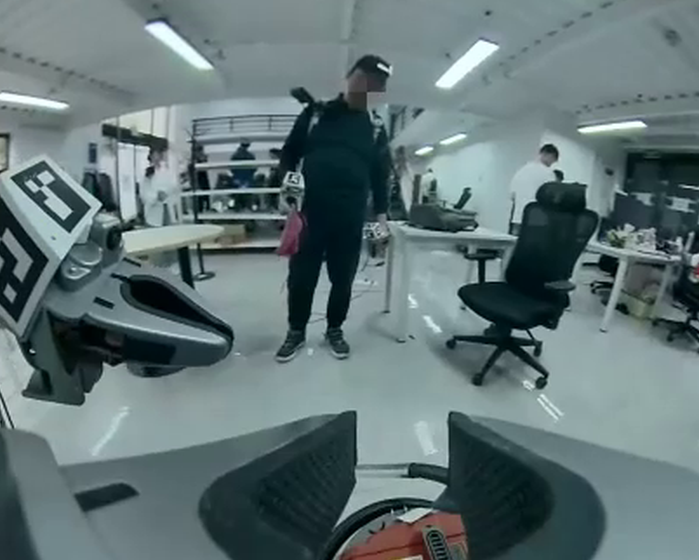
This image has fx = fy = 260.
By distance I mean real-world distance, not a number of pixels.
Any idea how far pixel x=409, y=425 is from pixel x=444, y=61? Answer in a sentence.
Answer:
Pixel x=444, y=61 lies at a distance from pixel x=409, y=425 of about 13.6 ft.
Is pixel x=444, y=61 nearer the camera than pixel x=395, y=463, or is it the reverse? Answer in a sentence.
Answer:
Between pixel x=395, y=463 and pixel x=444, y=61, the nearer to the camera turns out to be pixel x=395, y=463.
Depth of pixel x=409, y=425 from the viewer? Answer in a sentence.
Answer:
Seen from the camera, pixel x=409, y=425 lies at a depth of 3.5 ft.
